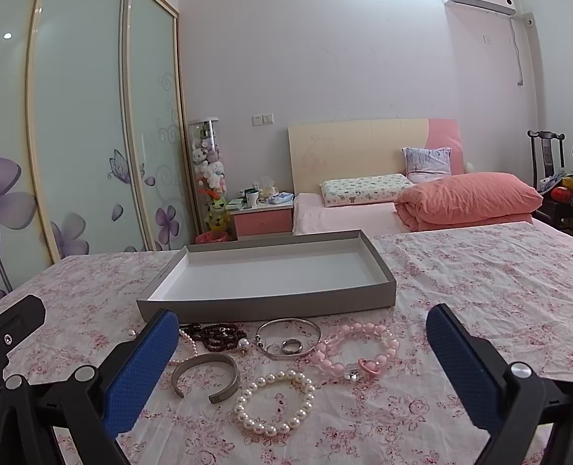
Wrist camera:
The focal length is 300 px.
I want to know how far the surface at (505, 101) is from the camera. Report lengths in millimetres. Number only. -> 2097
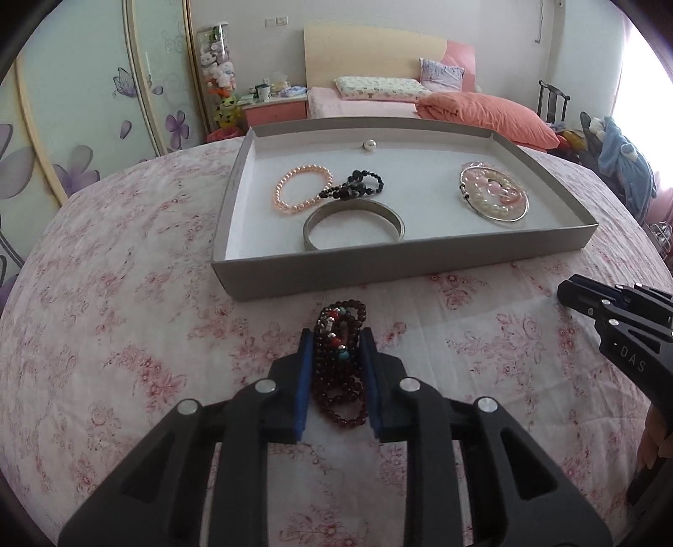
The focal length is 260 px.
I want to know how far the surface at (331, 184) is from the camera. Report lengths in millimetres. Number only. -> 215
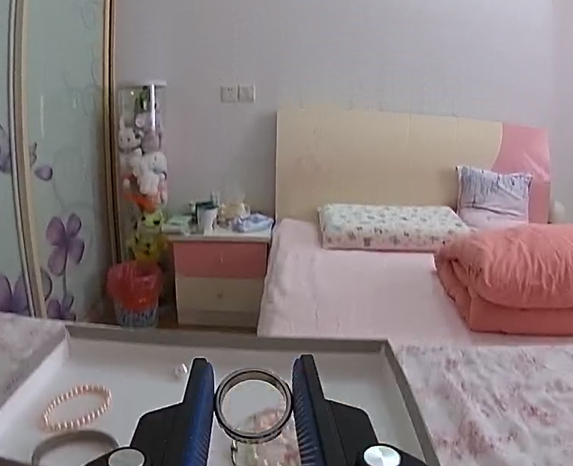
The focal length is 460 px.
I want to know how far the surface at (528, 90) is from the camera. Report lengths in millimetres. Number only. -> 2223
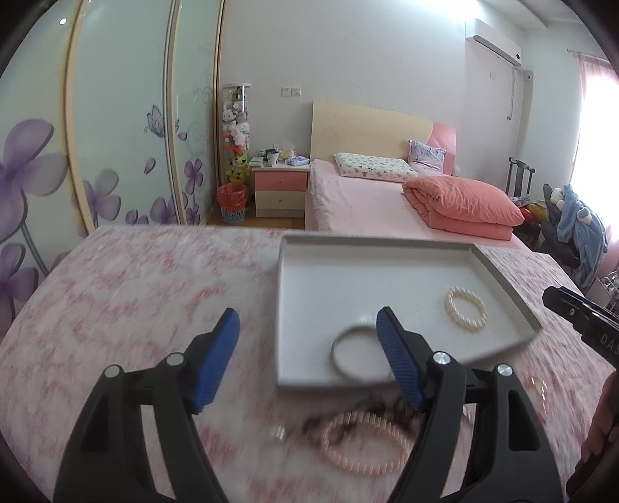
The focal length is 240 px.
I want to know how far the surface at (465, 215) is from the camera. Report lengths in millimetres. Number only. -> 1046
